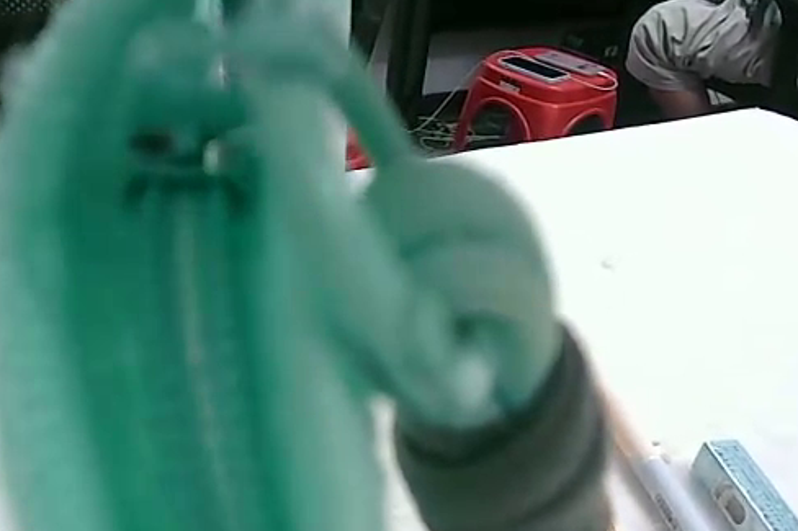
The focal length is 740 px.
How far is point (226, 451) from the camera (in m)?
0.081
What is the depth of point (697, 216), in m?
0.480
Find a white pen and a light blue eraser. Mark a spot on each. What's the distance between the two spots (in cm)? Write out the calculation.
White pen: pixel (682, 517), depth ≈ 28.6 cm
Light blue eraser: pixel (762, 520), depth ≈ 27.7 cm
Gap in the image plane ≈ 2.5 cm
Depth gap = 28.6 - 27.7 = 0.9 cm
Straight-line distance = √(gap in the image plane² + depth gap²) = √(2.5² + 0.9²) = 2.7 cm
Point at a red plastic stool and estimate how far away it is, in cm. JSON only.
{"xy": [555, 95], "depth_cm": 150.2}
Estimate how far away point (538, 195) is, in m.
0.499
